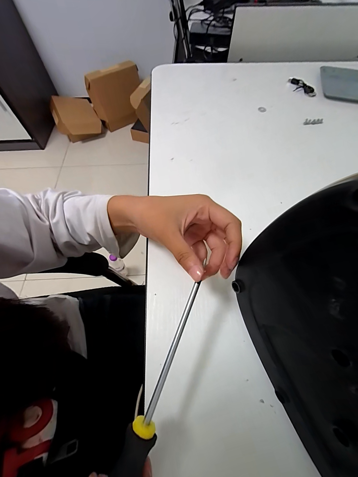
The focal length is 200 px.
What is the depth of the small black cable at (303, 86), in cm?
44.6
